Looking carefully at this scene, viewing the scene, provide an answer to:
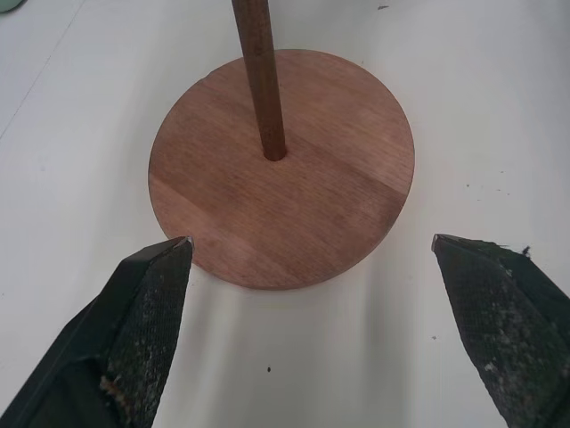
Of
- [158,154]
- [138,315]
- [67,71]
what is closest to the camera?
[138,315]

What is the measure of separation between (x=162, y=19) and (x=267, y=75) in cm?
17.4

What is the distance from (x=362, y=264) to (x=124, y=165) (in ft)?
0.484

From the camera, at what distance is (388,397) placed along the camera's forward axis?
0.467 ft

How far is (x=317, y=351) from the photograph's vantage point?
0.501 feet

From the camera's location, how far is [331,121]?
19.0 centimetres

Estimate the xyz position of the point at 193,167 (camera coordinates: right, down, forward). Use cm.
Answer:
(-4.9, -2.6, 18.7)

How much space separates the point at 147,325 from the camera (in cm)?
7.1

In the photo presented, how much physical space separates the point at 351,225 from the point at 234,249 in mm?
56

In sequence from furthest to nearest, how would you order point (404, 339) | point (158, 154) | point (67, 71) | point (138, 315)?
point (67, 71) > point (158, 154) > point (404, 339) > point (138, 315)

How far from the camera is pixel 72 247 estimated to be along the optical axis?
189 mm

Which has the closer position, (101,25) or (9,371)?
(9,371)

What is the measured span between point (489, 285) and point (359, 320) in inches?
3.39

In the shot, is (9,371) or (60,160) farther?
(60,160)

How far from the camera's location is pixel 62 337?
6.1 cm

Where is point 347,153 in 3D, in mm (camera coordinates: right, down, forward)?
(32, -32, 180)

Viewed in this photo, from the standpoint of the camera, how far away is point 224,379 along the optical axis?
15.3cm

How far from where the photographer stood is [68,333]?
6.1 centimetres

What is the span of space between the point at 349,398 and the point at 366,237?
0.225ft

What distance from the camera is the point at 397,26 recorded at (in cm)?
22.3

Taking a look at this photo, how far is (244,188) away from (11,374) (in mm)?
144

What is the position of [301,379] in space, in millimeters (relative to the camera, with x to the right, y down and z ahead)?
(7, 70, 149)
